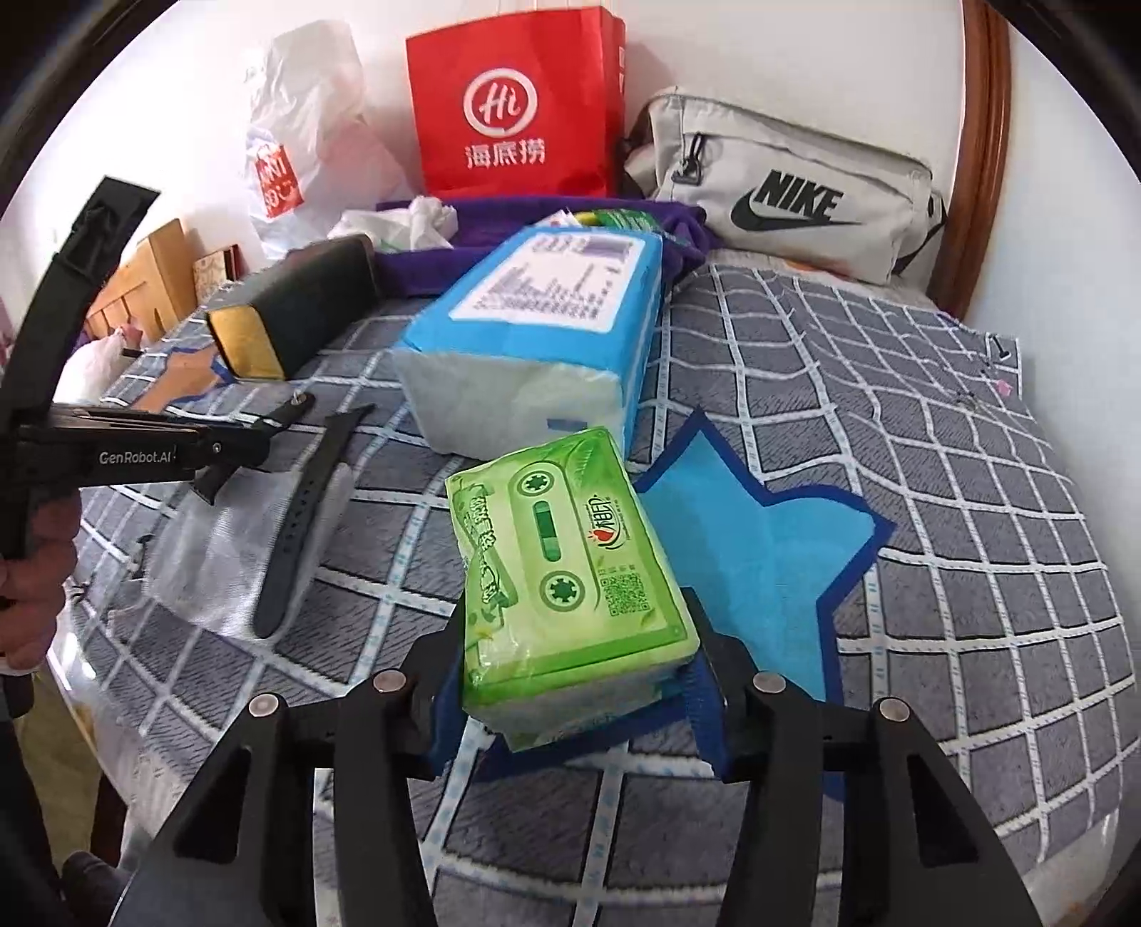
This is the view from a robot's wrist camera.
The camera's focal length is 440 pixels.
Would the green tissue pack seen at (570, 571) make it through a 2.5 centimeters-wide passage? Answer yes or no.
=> no
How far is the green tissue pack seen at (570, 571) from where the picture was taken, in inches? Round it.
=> 4
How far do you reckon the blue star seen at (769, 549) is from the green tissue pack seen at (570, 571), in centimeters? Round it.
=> 8
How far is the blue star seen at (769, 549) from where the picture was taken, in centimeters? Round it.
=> 14
